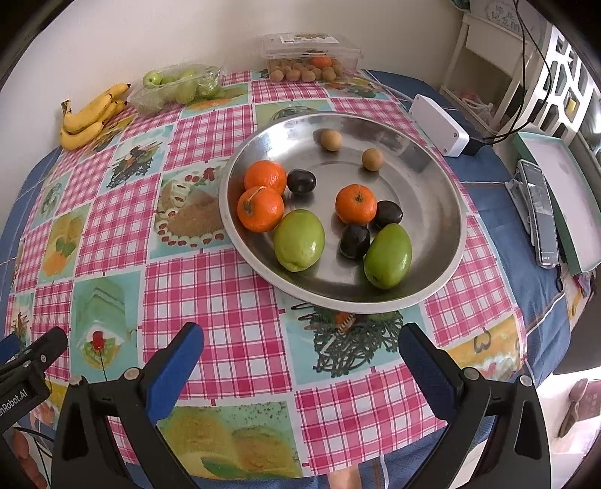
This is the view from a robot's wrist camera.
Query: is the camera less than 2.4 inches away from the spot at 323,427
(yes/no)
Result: no
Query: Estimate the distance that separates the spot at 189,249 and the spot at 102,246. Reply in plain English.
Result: About 4.9 inches apart.
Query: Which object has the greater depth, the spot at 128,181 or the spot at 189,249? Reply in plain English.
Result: I think the spot at 128,181.
